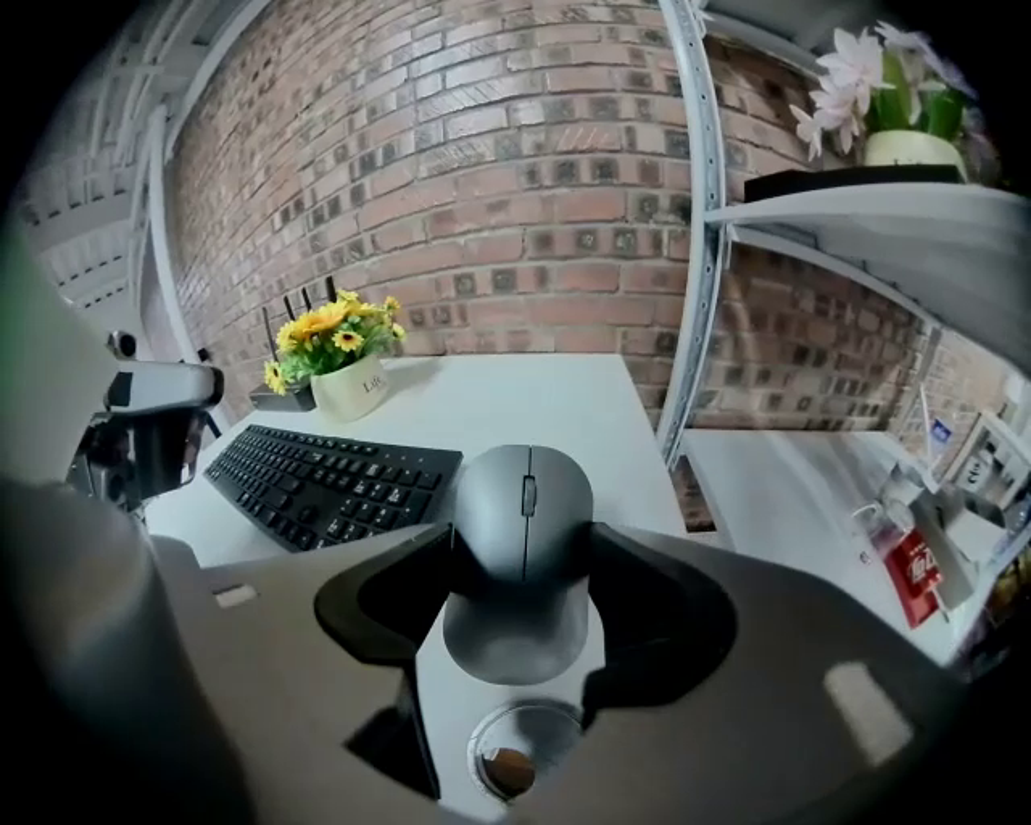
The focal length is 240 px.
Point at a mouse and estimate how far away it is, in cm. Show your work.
Location: (524, 503)
Edges: (523, 445), (523, 584)
Size in the image = 584 - 445 = 139 px
True size ≈ 5.5 cm
Distance = focal length * true size / size in the image = 240 * 5.5 / 139 = 9.5 cm
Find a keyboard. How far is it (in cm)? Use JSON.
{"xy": [313, 490], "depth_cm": 17.8}
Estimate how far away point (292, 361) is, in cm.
26.8
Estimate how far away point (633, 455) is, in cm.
22.3
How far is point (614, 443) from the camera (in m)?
0.24
